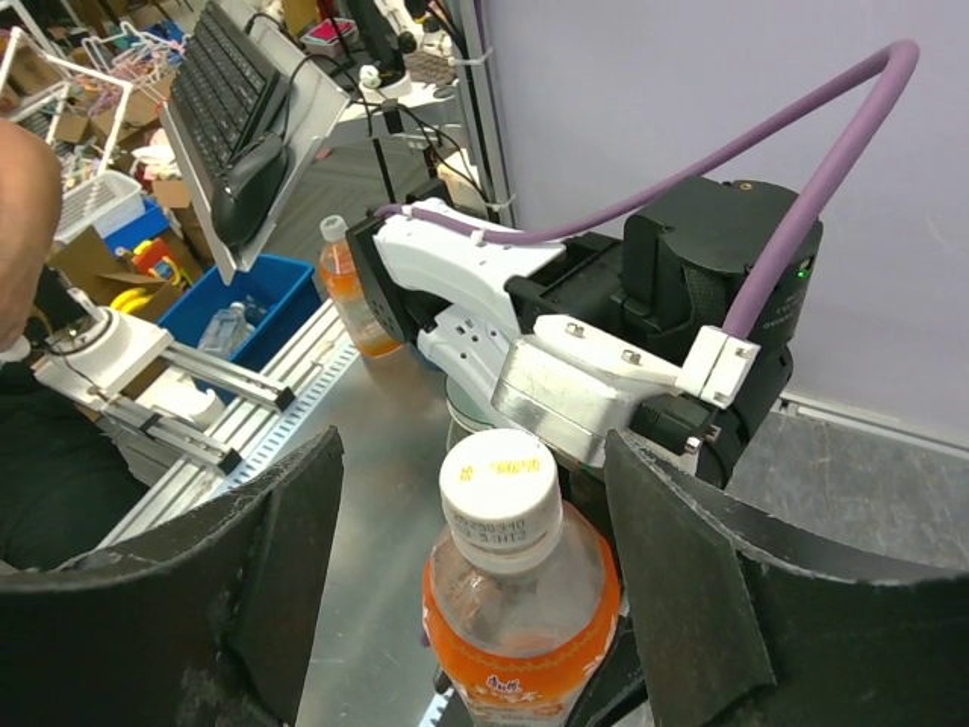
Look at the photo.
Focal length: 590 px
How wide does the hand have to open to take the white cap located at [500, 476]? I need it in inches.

About 1.1 in.

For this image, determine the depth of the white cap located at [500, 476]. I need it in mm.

Depth: 145 mm.

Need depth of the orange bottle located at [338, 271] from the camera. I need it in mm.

It's 733 mm away.

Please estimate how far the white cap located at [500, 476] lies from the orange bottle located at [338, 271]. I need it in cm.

Close to 63.1 cm.

